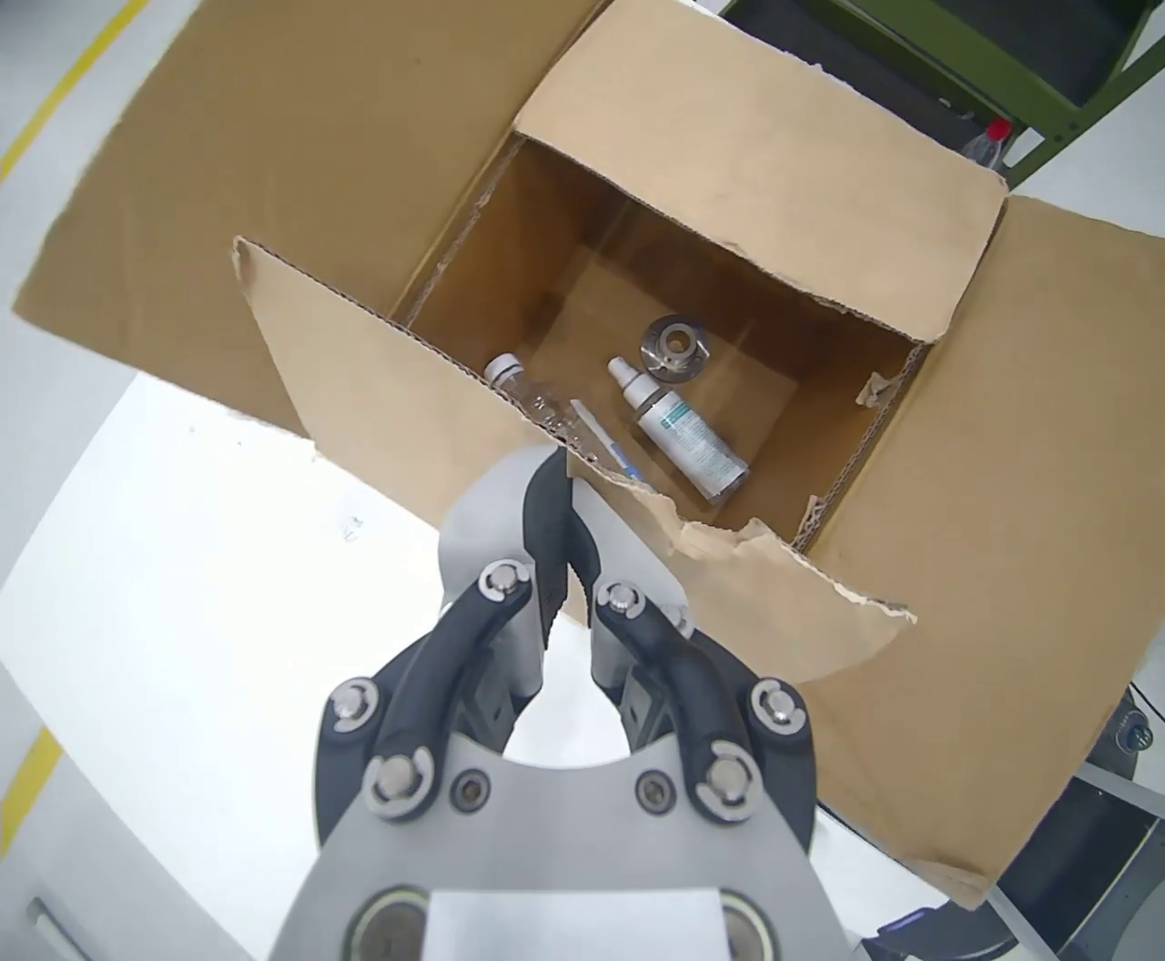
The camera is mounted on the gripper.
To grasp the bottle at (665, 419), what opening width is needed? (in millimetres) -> The bottle at (665, 419): about 36 millimetres.
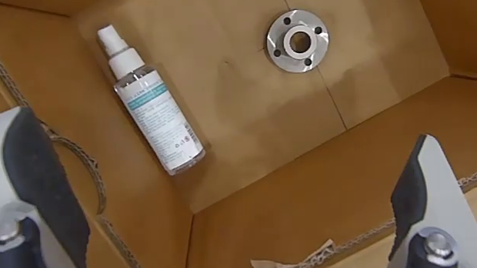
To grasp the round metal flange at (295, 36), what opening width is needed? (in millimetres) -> The round metal flange at (295, 36): about 49 millimetres.
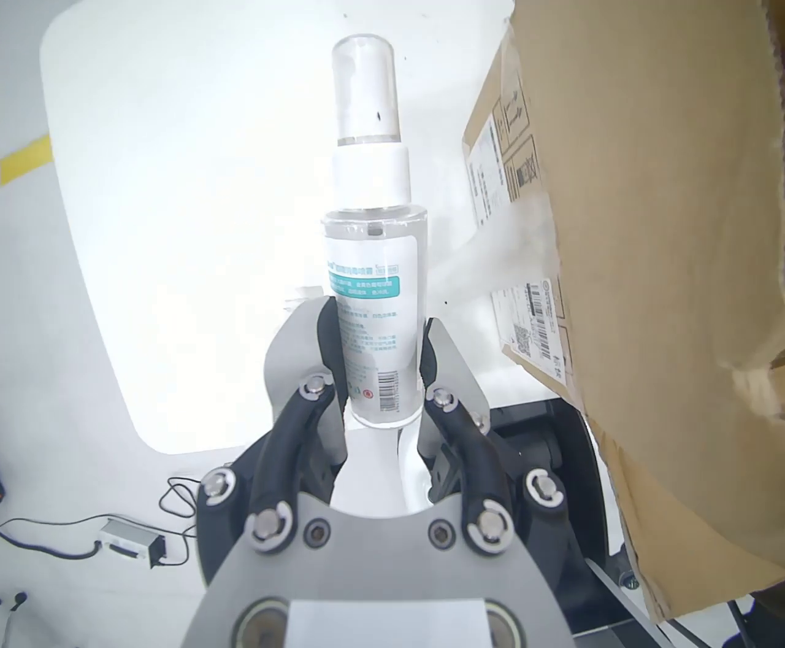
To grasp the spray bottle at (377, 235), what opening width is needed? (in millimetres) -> The spray bottle at (377, 235): about 35 millimetres.
